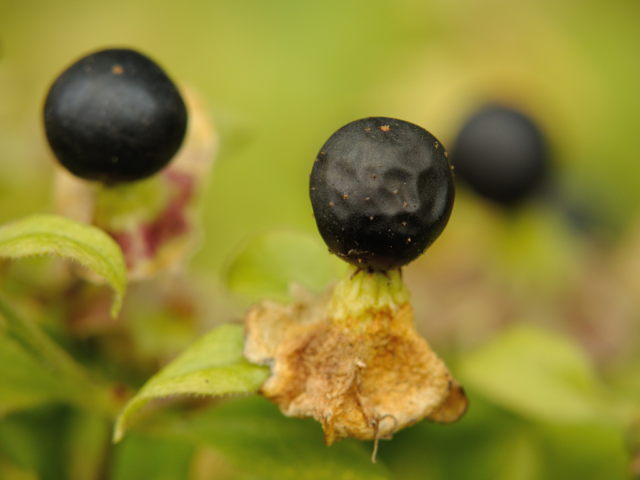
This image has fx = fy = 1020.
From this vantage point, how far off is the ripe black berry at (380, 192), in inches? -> 2.0 in.
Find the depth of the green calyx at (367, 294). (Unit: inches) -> 2.2 in.
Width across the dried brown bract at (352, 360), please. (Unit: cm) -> 1.2 cm.
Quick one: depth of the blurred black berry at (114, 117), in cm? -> 5.9 cm.
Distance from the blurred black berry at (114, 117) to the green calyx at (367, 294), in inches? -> 0.7 in.
